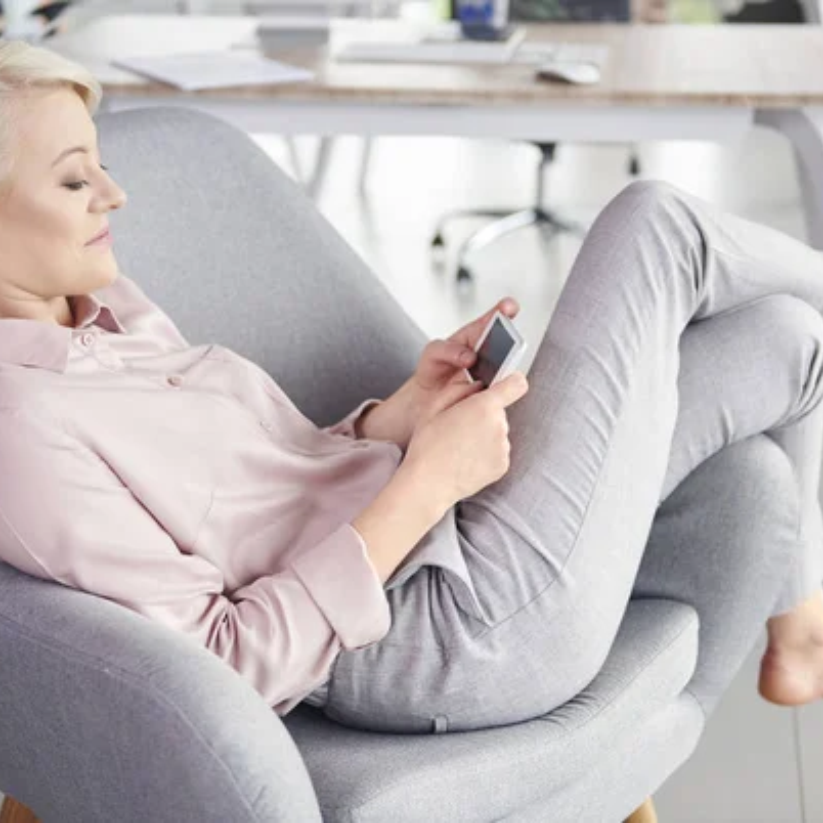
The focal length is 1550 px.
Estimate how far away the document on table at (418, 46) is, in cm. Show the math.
Opposite edges: (334, 57), (521, 43)
True size ≈ 33.3 cm
Size in pixels = √((521 − 334)² + (57 − 43)²) = 188 px
Depth = focal length × true size ÷ size in pixels = 1550 × 33.3 ÷ 188 = 274.5 cm
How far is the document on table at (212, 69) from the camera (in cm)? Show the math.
Opposite edges: (113, 61), (312, 77)
True size ≈ 33.3 cm
Size in pixels = √((312 − 113)² + (77 − 61)²) = 200 px
Depth = focal length × true size ÷ size in pixels = 1550 × 33.3 ÷ 200 = 258.1 cm
